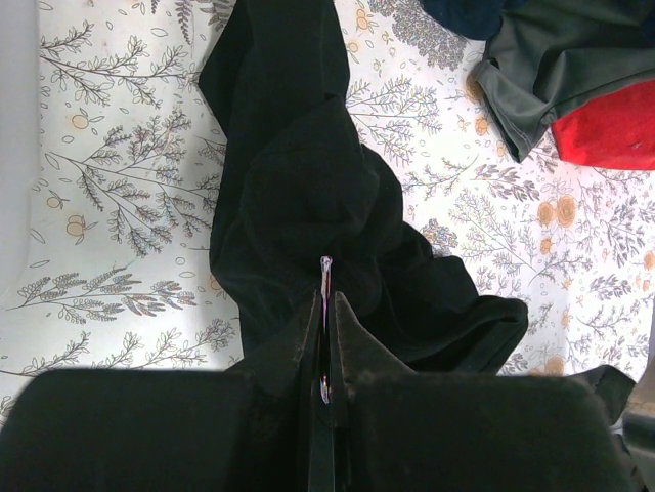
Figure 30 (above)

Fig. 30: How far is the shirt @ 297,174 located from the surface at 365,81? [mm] 197mm.
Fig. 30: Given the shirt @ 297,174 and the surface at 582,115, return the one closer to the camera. The shirt @ 297,174.
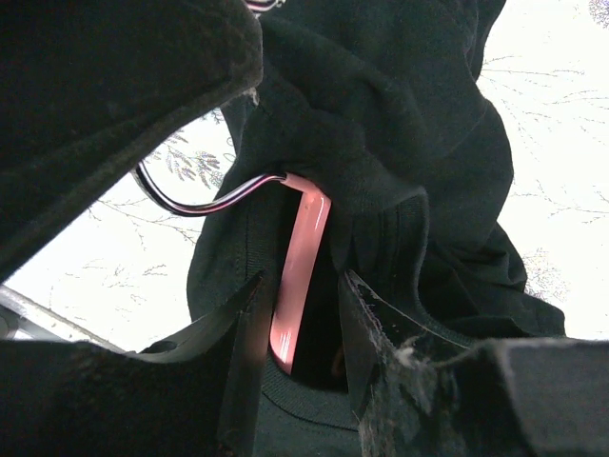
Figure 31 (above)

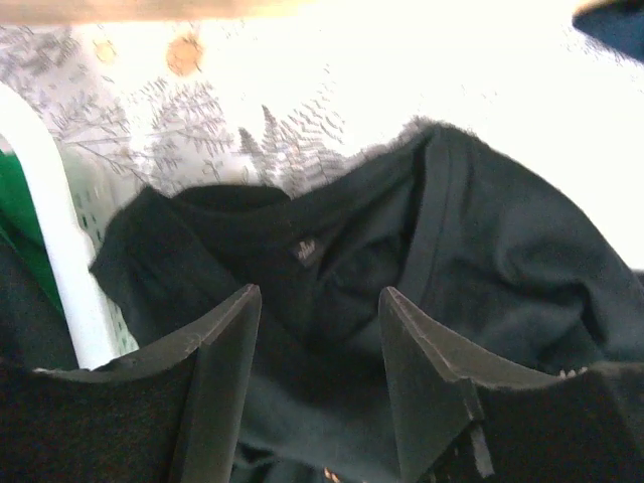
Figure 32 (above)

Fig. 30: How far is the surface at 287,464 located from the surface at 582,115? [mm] 525mm.
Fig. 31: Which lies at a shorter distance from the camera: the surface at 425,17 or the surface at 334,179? The surface at 334,179.
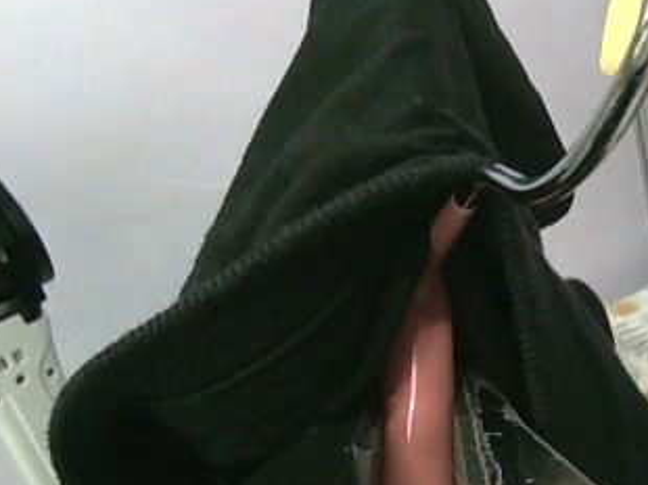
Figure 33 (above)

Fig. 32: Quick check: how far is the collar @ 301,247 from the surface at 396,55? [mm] 123mm.
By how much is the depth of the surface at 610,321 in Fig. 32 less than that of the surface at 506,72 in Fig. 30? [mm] 196mm.
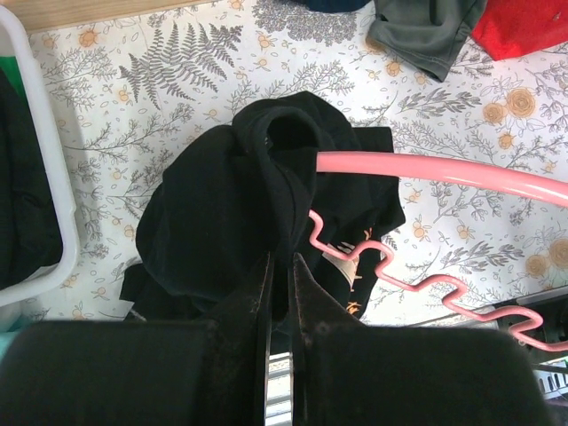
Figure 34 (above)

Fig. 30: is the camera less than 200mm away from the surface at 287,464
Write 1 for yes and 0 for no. 1
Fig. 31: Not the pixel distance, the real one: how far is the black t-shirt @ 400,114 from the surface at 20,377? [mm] 140mm.
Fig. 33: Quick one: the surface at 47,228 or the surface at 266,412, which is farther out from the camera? The surface at 47,228.
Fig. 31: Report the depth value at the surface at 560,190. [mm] 272mm.
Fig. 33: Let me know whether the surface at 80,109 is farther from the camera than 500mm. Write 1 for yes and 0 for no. 1
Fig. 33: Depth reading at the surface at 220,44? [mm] 852mm.
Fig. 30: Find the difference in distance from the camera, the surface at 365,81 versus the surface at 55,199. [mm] 98mm.
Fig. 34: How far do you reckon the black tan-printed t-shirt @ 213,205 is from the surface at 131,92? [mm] 331mm.
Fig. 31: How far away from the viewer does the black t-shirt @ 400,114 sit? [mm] 144mm.
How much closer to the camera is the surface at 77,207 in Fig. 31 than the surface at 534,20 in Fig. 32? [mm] 171mm.
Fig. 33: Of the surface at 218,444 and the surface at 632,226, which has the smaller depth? The surface at 218,444.
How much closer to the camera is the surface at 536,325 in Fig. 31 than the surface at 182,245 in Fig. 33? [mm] 648mm.
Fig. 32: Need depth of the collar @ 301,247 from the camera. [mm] 212mm.
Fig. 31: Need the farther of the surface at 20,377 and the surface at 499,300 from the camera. The surface at 499,300.
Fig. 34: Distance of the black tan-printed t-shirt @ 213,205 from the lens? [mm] 155mm.
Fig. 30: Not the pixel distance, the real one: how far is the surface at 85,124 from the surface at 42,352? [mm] 151mm.
